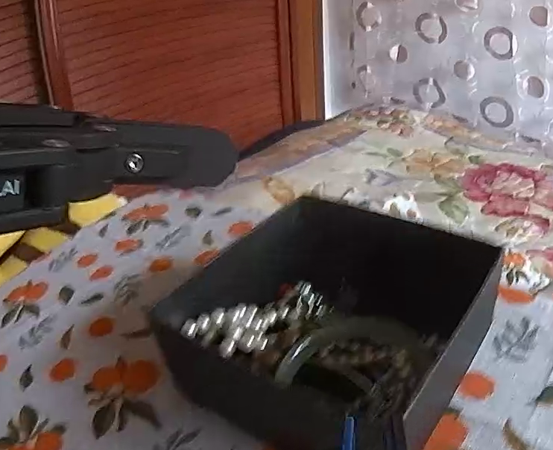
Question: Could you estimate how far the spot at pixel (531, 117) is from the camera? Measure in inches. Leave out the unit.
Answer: 69.0

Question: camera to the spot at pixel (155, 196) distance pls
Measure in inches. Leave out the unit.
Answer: 18.3

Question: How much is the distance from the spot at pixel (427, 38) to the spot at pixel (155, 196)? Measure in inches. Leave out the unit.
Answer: 72.8

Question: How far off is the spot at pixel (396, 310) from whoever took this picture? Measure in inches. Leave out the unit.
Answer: 9.8

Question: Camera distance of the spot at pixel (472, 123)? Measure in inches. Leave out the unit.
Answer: 76.7

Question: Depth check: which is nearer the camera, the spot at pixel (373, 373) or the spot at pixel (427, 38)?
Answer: spot at pixel (373, 373)

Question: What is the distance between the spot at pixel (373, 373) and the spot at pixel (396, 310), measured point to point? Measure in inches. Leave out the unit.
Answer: 2.4

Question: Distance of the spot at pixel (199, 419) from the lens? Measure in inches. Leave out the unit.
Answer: 8.3

